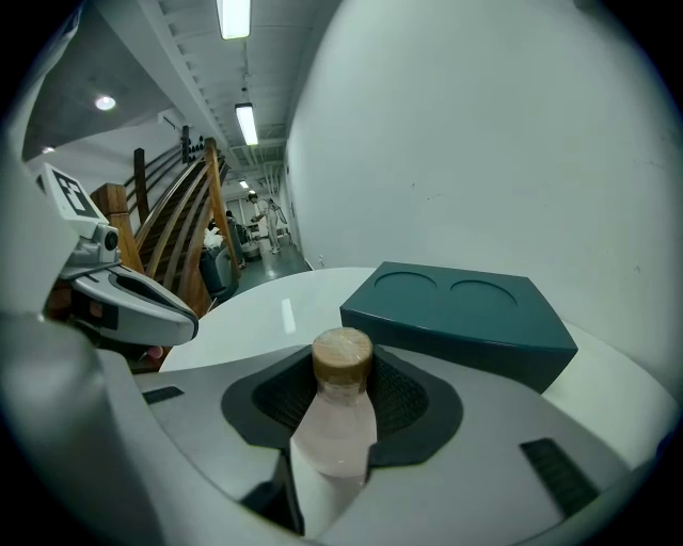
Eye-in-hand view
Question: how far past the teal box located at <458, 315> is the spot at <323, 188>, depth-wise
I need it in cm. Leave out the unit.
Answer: 104.9

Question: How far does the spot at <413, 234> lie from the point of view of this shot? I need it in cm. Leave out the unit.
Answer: 46.0

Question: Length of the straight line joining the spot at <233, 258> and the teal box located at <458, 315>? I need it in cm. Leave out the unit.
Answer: 331.6

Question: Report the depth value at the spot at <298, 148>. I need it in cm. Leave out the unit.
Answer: 180.3

